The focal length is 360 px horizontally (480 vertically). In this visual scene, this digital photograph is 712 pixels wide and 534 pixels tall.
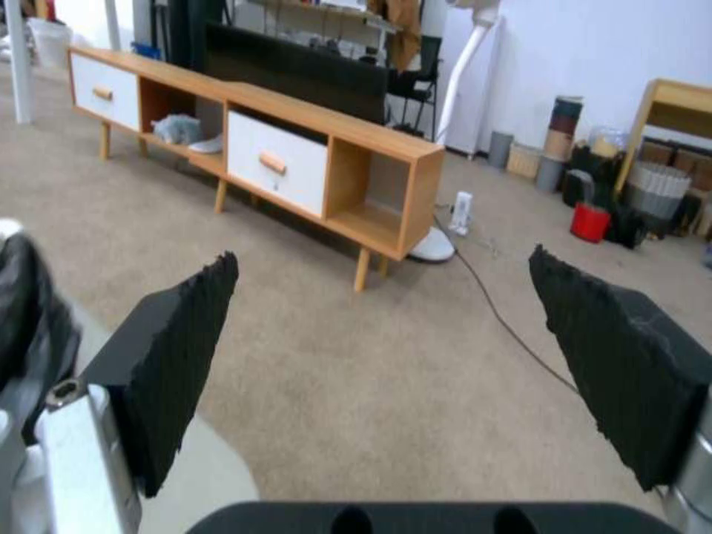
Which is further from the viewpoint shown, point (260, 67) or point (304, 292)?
point (260, 67)

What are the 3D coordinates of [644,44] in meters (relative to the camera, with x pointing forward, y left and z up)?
(3.359, -2.681, 1.563)

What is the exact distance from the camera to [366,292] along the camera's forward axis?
4.224 feet

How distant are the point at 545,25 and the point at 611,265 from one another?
2.454 metres

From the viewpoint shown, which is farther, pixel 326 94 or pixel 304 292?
pixel 326 94

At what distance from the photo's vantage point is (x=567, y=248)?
2129 millimetres

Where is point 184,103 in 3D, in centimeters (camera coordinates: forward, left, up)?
(175.9, 84.1, 60.1)

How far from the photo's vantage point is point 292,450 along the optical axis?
74.0 cm

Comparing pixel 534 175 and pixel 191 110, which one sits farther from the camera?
pixel 534 175

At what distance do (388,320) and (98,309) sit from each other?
2.687ft

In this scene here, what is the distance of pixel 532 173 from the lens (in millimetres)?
3566

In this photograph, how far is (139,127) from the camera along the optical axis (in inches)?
63.64

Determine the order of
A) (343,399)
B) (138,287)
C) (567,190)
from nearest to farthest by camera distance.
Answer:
1. (343,399)
2. (138,287)
3. (567,190)

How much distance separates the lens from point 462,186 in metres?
2.796

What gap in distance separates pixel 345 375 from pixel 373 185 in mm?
717

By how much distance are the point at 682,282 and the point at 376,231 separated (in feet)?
6.337

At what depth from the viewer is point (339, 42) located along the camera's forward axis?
3212 millimetres

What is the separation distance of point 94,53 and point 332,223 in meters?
1.370

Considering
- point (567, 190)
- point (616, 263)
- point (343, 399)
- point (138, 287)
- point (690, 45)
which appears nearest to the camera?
point (343, 399)

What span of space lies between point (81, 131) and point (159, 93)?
791 mm

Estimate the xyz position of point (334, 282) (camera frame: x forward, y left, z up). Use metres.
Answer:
(1.292, 0.077, -0.041)

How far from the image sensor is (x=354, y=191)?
1409mm

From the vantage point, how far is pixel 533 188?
331.7 centimetres
